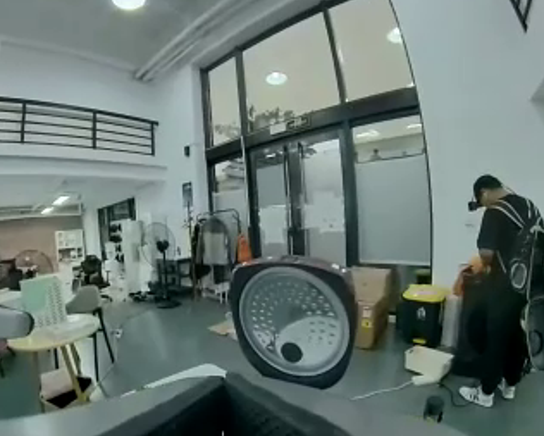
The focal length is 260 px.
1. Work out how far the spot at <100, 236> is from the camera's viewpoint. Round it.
roughly 249 in
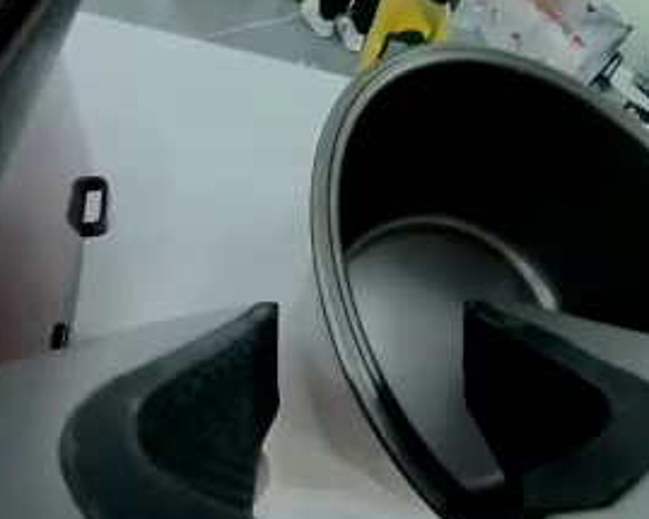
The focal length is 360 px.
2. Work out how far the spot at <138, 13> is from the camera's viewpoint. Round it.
roughly 54 in
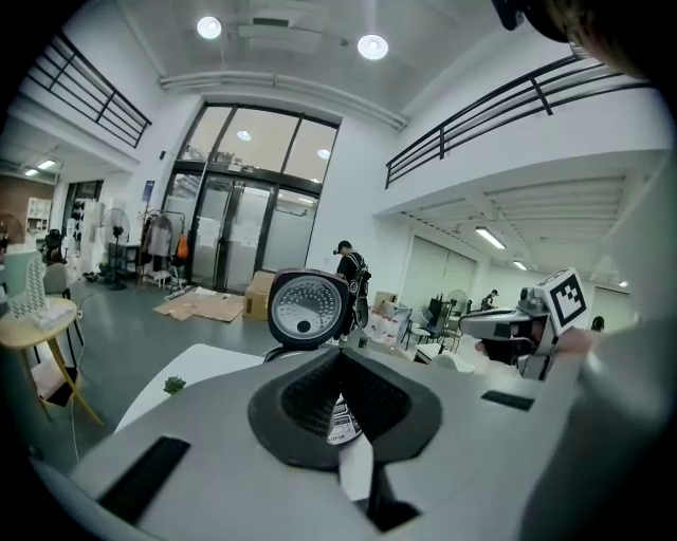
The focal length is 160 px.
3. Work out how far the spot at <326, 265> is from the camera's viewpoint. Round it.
roughly 126 in
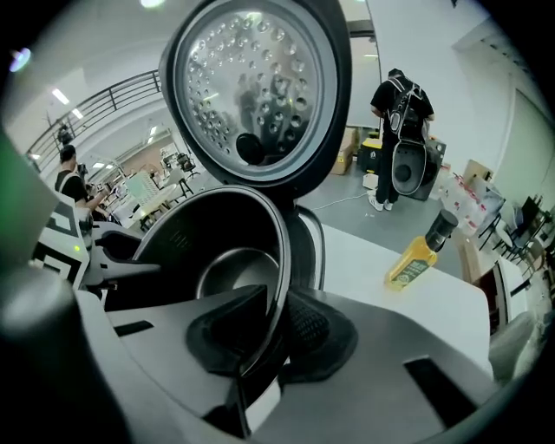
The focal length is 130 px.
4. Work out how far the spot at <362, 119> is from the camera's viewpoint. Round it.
roughly 72 in
